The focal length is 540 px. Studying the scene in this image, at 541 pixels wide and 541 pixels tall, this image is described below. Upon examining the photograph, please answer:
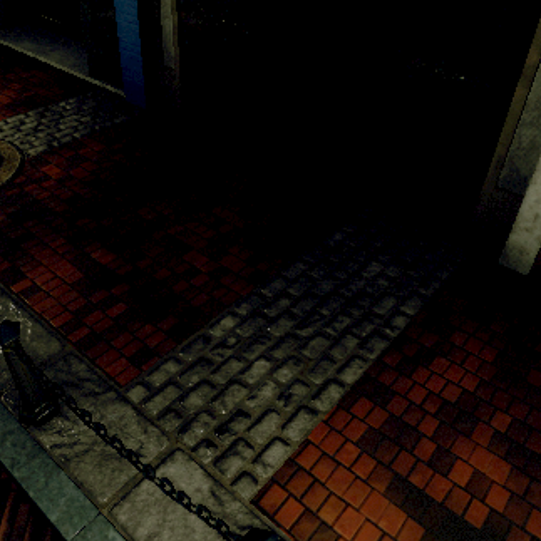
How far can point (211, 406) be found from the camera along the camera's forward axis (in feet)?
13.1

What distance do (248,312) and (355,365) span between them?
40.7 inches

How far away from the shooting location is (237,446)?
148 inches

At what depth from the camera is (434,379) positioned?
4.35 meters

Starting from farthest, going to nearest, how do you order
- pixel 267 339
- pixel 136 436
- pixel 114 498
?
pixel 267 339 → pixel 136 436 → pixel 114 498

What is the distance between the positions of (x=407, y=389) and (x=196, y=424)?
164cm

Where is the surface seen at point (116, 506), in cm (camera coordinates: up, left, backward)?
(-146, 97, -339)

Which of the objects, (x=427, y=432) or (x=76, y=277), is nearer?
(x=427, y=432)

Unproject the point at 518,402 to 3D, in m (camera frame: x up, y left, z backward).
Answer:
(-0.99, -1.87, -4.23)

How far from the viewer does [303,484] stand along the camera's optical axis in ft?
11.9

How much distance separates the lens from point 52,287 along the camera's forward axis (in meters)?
4.88

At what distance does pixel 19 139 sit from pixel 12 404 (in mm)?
4409

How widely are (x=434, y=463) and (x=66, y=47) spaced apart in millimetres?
9542

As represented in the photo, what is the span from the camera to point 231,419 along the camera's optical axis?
12.9 feet

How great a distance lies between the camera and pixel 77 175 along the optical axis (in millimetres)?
6415

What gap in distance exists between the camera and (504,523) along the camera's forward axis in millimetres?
3525

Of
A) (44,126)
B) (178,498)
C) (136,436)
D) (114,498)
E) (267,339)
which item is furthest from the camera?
(44,126)

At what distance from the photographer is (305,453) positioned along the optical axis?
379cm

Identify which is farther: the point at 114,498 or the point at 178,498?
the point at 114,498

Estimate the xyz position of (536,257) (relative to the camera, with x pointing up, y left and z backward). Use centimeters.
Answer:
(15, -258, -536)

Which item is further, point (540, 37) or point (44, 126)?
point (44, 126)

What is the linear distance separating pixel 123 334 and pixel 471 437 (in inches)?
110

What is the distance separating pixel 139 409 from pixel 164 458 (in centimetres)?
44
